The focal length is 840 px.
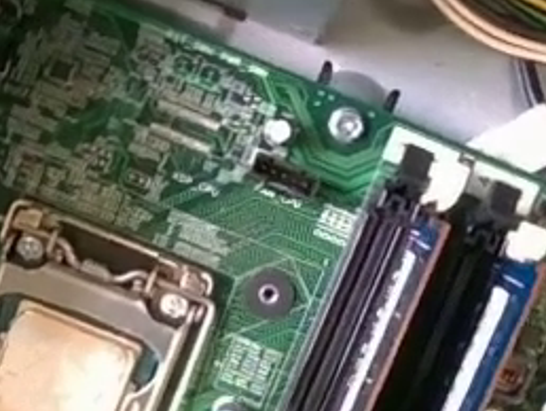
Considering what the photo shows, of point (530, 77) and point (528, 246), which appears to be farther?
point (530, 77)

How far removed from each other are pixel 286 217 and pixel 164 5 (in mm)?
57

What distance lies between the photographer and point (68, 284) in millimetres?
194

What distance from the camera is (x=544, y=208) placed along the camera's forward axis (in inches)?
7.80

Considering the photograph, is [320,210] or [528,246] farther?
[320,210]

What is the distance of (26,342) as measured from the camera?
0.639 ft

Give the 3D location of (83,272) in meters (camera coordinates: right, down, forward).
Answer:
(-0.044, 0.016, 0.195)

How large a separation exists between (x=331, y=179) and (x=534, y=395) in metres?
0.072

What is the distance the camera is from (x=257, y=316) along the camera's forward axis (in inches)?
7.83

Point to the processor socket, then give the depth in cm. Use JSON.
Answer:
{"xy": [64, 390], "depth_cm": 19.6}

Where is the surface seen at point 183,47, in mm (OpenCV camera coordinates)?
(-21, -36, 194)

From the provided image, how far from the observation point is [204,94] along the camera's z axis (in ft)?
0.640

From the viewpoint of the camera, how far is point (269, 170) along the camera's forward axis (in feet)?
0.618

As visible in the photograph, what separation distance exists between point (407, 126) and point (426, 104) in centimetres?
1.2

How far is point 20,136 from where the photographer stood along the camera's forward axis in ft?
0.641

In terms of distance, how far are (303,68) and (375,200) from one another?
3.8cm

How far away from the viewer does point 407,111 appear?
0.671ft
